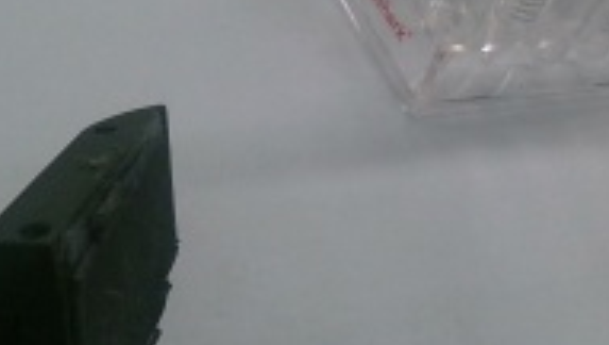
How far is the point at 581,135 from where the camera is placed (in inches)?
10.11

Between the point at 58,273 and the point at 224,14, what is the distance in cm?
20.2

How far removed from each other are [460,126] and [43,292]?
0.197 metres

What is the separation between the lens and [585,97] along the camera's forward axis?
10.74 inches

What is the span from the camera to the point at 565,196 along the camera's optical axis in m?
0.234

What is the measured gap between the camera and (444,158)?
0.234 metres

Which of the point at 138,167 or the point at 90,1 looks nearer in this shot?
the point at 138,167

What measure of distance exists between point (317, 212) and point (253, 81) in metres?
0.057

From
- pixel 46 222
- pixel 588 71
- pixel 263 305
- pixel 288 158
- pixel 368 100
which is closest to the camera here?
pixel 46 222

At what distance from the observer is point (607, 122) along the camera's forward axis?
0.868ft

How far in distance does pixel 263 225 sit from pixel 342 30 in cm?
10.0

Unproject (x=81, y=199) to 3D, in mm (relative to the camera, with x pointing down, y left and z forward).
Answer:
(3, 23, 74)

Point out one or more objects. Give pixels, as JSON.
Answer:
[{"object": "clear rack", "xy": [550, 1]}]

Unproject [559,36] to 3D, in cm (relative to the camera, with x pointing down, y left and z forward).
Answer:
(-4.9, -9.2, 24.5)

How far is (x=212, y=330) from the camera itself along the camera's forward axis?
0.579 feet

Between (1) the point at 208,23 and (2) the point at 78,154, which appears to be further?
(1) the point at 208,23

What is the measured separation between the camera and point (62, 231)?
6.8 cm

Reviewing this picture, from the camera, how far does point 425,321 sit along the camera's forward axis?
19.1cm
